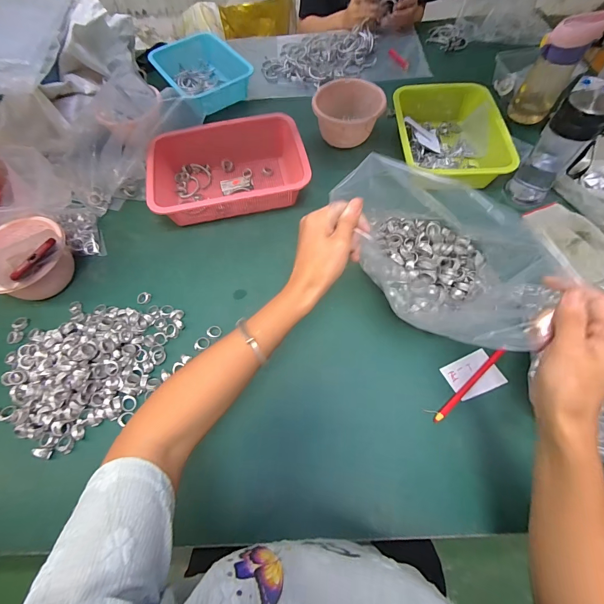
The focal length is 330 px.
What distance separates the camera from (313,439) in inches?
18.88

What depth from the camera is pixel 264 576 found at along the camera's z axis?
0.810 ft

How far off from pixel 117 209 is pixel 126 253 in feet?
0.376

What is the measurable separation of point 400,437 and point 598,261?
17.21 inches

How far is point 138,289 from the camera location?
581 millimetres

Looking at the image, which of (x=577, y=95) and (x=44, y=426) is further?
(x=577, y=95)

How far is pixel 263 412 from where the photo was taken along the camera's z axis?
479 millimetres

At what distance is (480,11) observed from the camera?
2.915 feet

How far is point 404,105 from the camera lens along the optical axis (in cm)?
73.8

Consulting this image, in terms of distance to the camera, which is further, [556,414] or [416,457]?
[416,457]

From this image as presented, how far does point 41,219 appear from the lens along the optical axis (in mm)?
531

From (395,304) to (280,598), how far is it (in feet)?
1.169

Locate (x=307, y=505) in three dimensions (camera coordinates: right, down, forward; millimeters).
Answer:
(4, 260, 442)

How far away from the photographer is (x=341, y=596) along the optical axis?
24.8cm

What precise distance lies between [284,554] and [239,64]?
963mm

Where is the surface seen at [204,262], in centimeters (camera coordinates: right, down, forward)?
(-18.8, -7.7, 60.9)

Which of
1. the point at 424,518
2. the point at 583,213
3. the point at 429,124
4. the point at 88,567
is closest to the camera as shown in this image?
the point at 88,567

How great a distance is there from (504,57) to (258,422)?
0.970 m

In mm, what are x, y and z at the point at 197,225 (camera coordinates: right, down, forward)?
(-220, -161, 661)

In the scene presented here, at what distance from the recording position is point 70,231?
1.941 feet

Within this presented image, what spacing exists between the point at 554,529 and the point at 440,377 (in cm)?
20.1

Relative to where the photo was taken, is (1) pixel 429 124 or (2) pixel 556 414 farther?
(1) pixel 429 124

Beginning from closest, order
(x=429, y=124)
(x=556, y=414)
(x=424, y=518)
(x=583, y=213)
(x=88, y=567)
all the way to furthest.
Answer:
(x=88, y=567) < (x=556, y=414) < (x=424, y=518) < (x=583, y=213) < (x=429, y=124)
